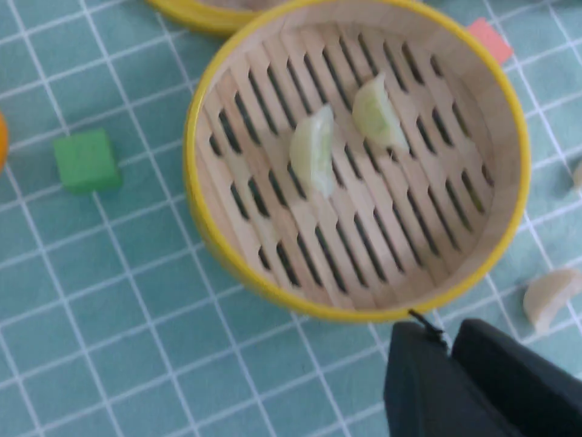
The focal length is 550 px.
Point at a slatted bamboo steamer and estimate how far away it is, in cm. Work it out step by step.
Position in the image: (190, 176)
Edge pixels: (183, 161), (530, 161)
Size in pixels = 530 - 183 = 347 px
Real size ≈ 21.4 cm
Depth = focal length · real size / size in pixels = 550 · 21.4 / 347 = 33.9 cm
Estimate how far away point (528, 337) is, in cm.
39.3
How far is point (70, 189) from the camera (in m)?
0.352
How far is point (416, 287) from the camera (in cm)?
35.8
